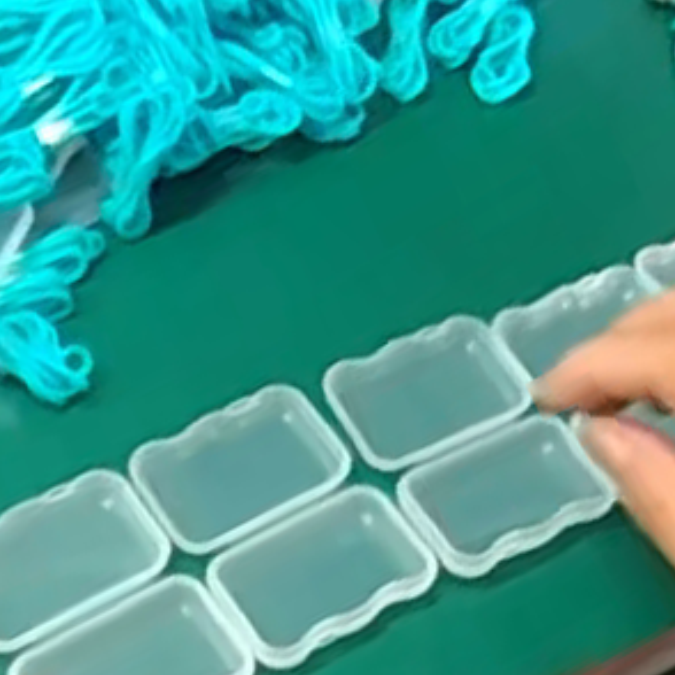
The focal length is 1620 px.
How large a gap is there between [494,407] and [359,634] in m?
0.09

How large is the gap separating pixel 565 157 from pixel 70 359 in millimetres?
209

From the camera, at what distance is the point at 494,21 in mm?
580

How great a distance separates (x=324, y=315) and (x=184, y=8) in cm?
12.2

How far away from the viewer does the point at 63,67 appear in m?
0.49

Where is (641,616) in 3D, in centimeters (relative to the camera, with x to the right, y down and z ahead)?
(8.1, 7.4, 43.3)

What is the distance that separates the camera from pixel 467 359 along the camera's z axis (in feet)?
1.57

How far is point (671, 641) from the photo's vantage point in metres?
0.43

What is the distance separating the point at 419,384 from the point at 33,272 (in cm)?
12.0

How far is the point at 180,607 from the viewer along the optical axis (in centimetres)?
41.4

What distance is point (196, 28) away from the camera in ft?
1.69

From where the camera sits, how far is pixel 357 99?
541 mm

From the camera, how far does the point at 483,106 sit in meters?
0.57

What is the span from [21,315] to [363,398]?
10.3cm

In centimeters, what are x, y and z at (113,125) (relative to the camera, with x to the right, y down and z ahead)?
(-6.9, -6.6, 49.9)

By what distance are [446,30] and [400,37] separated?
17 millimetres

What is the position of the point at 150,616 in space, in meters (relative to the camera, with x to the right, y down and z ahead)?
(-0.048, 0.071, 0.412)

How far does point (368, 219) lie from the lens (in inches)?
22.30
